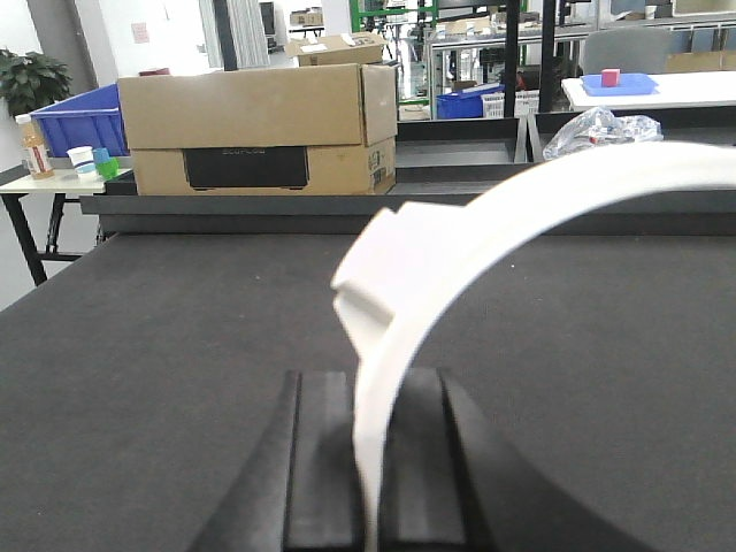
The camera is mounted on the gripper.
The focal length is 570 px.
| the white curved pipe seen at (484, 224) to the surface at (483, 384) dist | 0.574 meters |
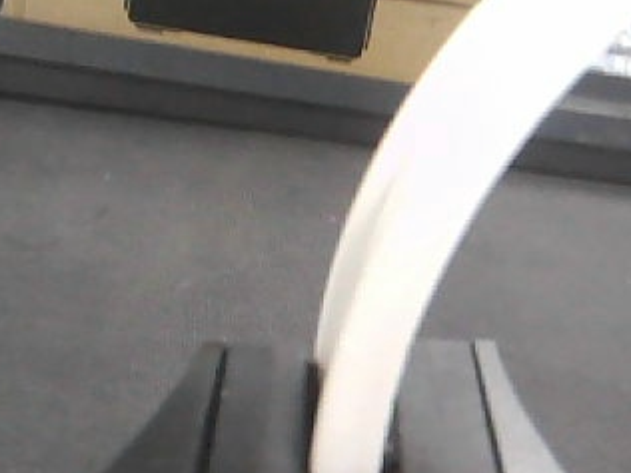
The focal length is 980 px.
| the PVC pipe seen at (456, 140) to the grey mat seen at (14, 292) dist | 0.632 meters |
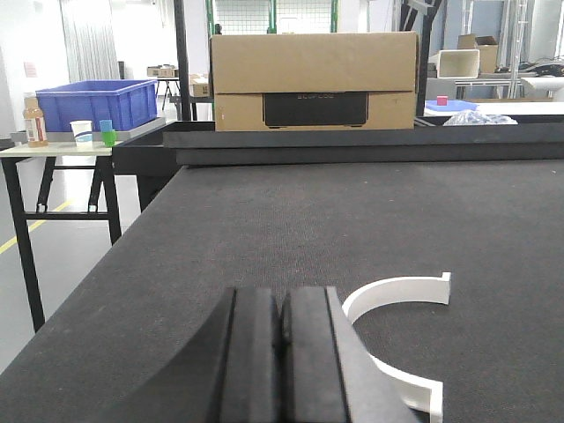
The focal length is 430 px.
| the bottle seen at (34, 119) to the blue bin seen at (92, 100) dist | 0.198 meters |
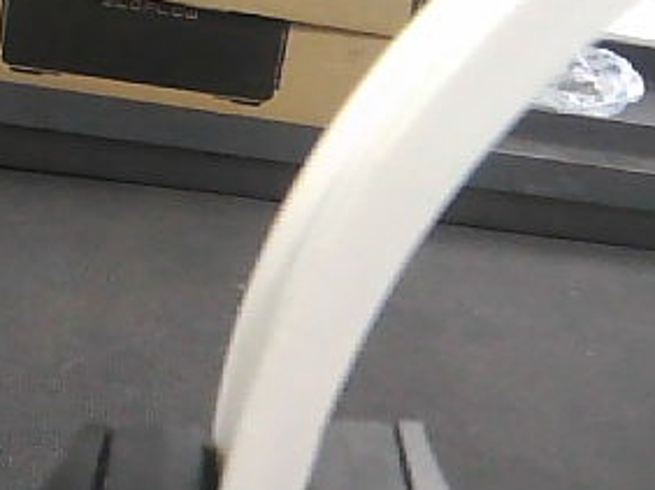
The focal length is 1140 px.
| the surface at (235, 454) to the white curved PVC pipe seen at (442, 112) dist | 0.030 meters |
